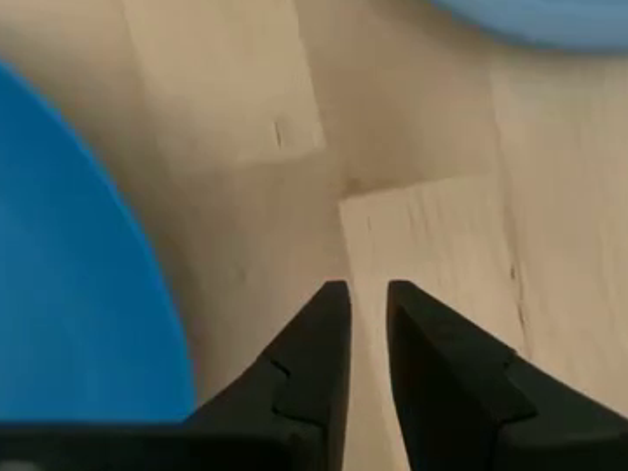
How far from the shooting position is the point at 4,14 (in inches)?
6.01

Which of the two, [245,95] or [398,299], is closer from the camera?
[398,299]

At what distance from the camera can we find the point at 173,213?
162mm

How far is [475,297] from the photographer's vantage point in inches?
6.34

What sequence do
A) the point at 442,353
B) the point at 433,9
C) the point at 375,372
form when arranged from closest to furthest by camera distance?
the point at 442,353
the point at 433,9
the point at 375,372

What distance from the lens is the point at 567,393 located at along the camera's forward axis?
0.065 meters

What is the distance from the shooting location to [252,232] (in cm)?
16.1

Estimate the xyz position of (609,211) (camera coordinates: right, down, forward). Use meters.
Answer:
(0.081, -0.007, 0.154)

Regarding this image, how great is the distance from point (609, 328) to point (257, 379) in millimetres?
131

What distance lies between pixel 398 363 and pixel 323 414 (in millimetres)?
35

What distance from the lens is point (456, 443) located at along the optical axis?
2.77 inches

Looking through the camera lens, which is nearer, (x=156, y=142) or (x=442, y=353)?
(x=442, y=353)

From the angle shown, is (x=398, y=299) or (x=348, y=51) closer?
(x=398, y=299)

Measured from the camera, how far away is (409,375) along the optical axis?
0.088 meters

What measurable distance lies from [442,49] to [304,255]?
0.067 meters

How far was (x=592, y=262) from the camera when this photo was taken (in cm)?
15.7

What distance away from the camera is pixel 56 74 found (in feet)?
0.510

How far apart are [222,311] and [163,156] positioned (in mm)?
48

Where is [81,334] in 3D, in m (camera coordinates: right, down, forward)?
(-0.069, 0.029, 0.169)

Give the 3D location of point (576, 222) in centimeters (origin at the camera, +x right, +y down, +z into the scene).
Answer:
(7.2, -0.4, 15.5)

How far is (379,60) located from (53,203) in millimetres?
98

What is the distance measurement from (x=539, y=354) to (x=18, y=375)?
0.510 ft

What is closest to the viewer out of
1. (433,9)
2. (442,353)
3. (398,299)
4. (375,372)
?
(442,353)
